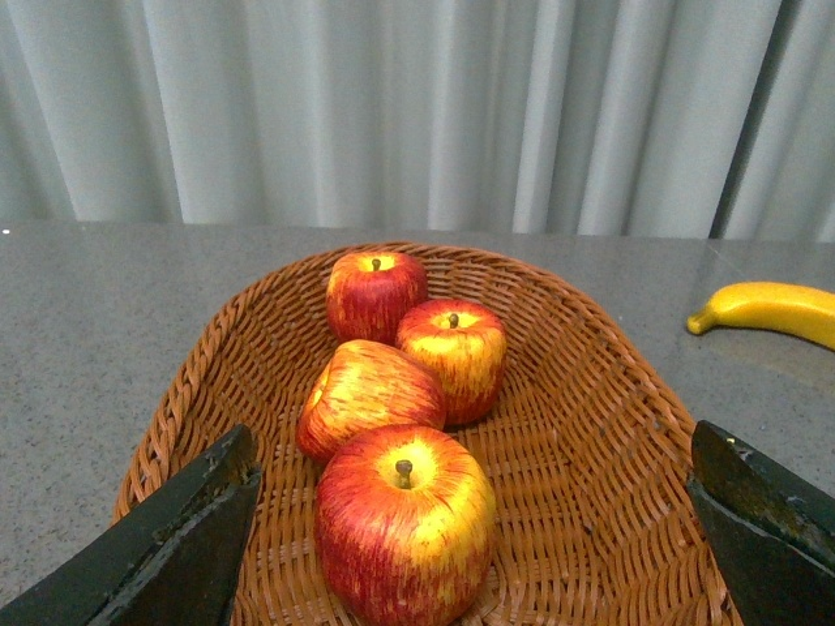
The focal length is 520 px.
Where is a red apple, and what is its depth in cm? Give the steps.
Pixel: (372, 286)
Edges: (326, 298), (427, 298)
Apparent size = 427 - 326 = 101 px
Actual size ≈ 6.5 cm
Distance from the camera = focal length · actual size / apparent size = 520 · 6.5 / 101 = 33.5 cm
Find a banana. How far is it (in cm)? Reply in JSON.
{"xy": [792, 309], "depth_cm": 42.2}
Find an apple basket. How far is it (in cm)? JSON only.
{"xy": [581, 449], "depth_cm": 28.1}
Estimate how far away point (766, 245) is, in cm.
62.5
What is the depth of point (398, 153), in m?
0.633
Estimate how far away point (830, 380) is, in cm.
38.3
